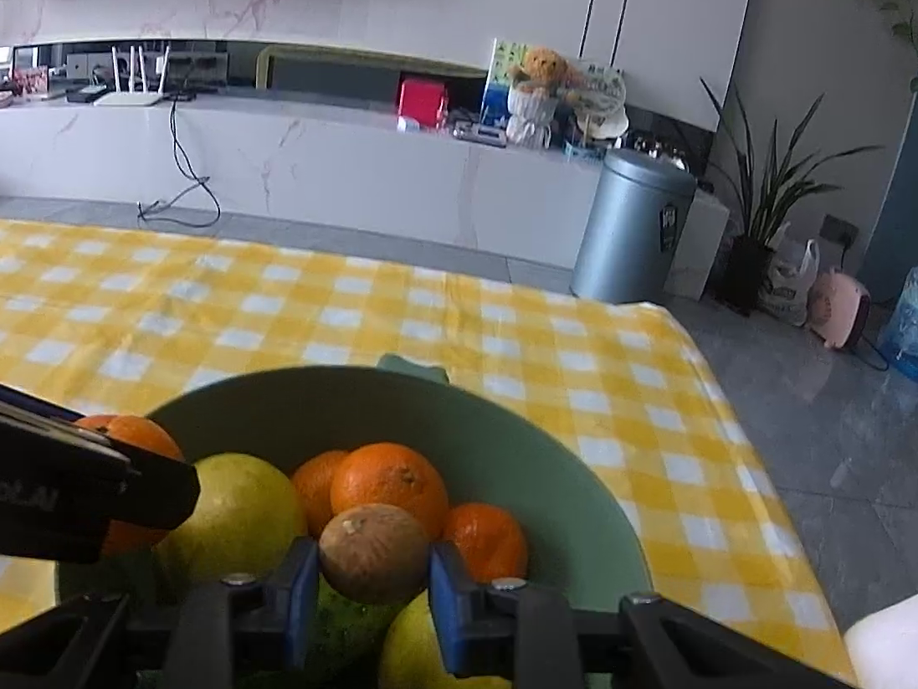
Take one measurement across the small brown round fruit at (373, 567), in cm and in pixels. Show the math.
Actual size ≈ 2.3 cm
Edges: (373, 504), (373, 604)
Size in the image = 604 - 504 = 100 px
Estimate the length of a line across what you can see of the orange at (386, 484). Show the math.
Actual size ≈ 4.2 cm
Edges: (336, 471), (448, 501)
Size in the image = √((448 - 336)² + (501 - 471)²) = 116 px
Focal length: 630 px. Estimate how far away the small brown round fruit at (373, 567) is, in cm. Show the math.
Distance from the camera = focal length × actual size / size in the image = 630 × 2.3 / 100 = 14.5 cm
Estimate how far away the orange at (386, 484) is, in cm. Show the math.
Distance from the camera = focal length × actual size / size in the image = 630 × 4.2 / 116 = 22.8 cm
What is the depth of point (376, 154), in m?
1.577
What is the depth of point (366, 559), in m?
0.134
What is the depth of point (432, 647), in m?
0.186
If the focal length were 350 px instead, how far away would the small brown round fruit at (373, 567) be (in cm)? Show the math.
Distance from the camera = focal length × actual size / size in the image = 350 × 2.3 / 100 = 8.0 cm
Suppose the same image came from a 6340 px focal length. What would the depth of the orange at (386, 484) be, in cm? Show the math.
Distance from the camera = focal length × actual size / size in the image = 6340 × 4.2 / 116 = 229.6 cm
